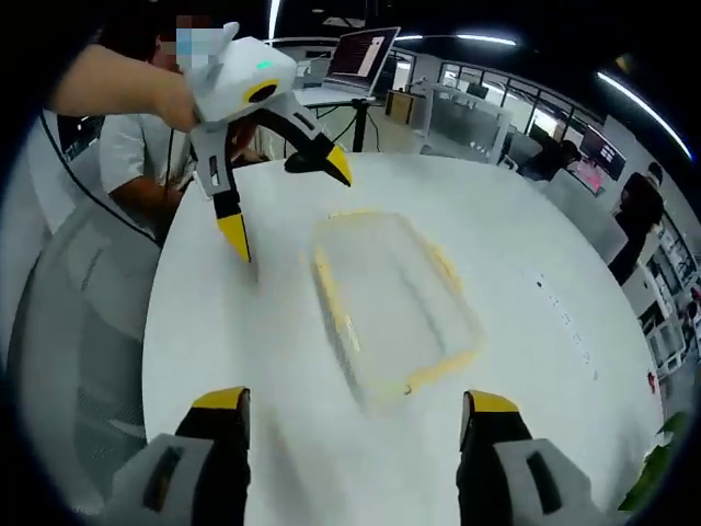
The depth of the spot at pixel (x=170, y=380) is one hundred sixty-six millimetres.
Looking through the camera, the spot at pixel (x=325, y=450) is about one hundred fifty-four millimetres away.
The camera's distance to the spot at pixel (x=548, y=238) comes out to four hundred nine millimetres.
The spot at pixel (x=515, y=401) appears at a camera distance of one hundred eighty-two millimetres.
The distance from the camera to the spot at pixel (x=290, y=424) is one hundred sixty-five millimetres.
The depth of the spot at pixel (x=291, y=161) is four hundred twenty-eight millimetres.
